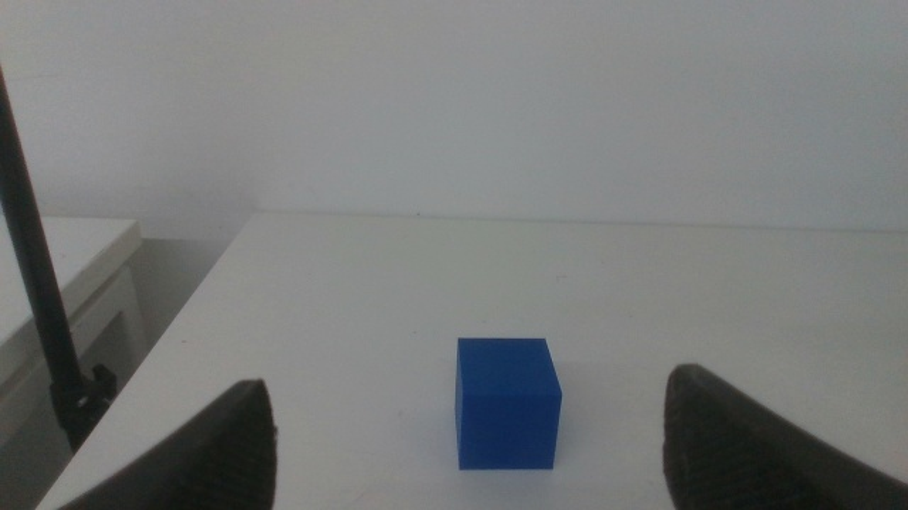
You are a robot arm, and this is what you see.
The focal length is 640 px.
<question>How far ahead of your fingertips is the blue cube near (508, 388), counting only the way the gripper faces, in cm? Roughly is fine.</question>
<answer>17</answer>
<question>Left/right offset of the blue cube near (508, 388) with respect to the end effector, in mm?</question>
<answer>right 23</answer>
